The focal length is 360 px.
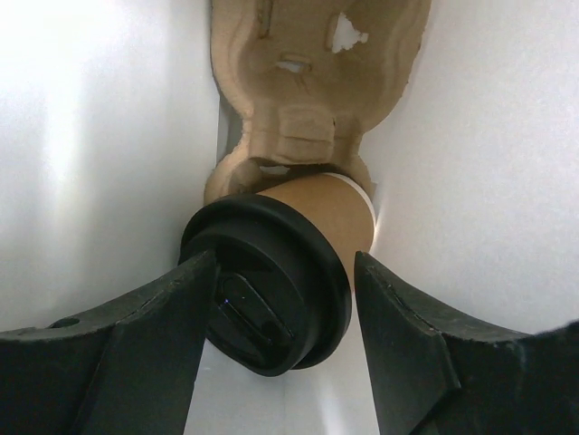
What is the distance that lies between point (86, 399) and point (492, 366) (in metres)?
0.066

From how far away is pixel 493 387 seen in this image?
1.89 inches

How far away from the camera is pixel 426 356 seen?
6.4 centimetres

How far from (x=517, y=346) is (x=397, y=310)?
0.148ft

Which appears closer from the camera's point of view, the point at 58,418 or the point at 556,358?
the point at 556,358

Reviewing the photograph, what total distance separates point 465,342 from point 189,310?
84 millimetres

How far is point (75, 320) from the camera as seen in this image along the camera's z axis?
79mm

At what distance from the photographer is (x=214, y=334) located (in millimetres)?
169

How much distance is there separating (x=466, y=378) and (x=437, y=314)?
0.030m

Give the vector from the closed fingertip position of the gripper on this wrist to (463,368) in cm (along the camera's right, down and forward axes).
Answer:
(3.0, 0.4, -9.8)

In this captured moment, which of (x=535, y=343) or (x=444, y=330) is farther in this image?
(x=444, y=330)

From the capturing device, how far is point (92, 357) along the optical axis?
61 mm

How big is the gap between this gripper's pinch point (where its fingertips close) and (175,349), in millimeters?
61

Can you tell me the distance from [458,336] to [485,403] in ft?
0.042

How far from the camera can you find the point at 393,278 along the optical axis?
110 mm

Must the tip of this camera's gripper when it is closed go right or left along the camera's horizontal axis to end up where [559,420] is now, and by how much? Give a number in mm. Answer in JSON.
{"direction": "right", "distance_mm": 33}

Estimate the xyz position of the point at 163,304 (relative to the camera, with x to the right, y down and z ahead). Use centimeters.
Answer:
(-3.5, 2.3, 9.2)

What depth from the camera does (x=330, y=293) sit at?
0.494 ft

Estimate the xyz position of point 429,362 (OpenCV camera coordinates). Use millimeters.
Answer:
(24, 26, 63)

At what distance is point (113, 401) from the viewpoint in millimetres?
69

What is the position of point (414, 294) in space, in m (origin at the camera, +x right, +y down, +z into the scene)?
(0.032, 0.021, 0.095)

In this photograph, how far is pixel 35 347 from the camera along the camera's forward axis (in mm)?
48

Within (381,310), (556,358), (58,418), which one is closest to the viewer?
(556,358)

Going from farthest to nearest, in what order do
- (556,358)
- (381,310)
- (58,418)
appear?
(381,310)
(58,418)
(556,358)
